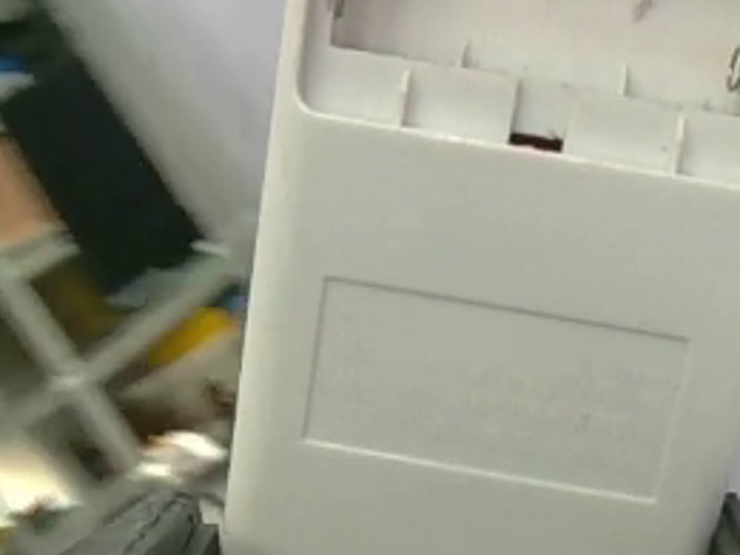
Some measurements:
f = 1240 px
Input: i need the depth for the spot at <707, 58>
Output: 4.9 inches
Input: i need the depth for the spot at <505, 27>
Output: 4.9 inches
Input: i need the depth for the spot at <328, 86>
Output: 5.0 inches
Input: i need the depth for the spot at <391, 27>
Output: 5.0 inches
